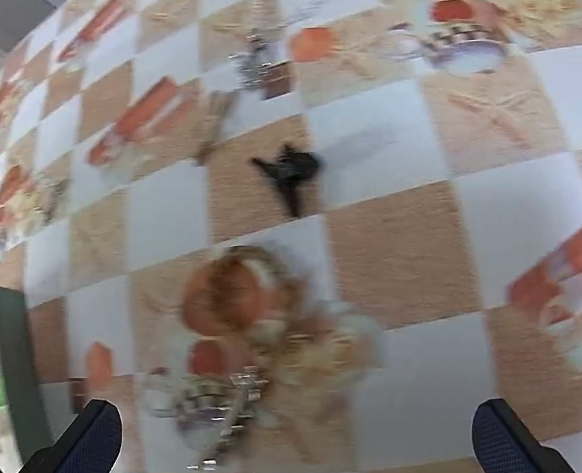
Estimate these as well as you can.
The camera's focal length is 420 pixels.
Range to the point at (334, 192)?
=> 21.3 centimetres
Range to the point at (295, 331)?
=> 20.1 centimetres
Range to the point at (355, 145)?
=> 21.5 centimetres
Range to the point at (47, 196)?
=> 32.1 centimetres
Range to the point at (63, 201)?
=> 30.7 centimetres
